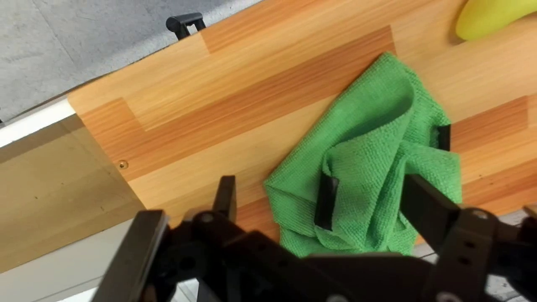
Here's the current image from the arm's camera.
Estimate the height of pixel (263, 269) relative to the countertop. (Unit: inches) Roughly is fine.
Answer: It's 6 inches up.
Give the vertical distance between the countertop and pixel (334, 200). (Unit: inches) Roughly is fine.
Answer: Its height is 1 inch.
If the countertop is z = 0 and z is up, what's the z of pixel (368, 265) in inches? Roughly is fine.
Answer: It's 6 inches up.
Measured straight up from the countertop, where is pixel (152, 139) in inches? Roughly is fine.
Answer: It's 0 inches up.
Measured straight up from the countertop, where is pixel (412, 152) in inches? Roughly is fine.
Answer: It's 1 inch up.
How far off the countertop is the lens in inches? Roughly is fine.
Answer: The camera is at 9 inches.
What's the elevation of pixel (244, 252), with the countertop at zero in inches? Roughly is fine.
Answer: It's 6 inches up.
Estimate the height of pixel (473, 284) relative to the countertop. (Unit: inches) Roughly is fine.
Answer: Its height is 7 inches.
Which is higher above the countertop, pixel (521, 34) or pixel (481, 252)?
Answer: It's pixel (481, 252).
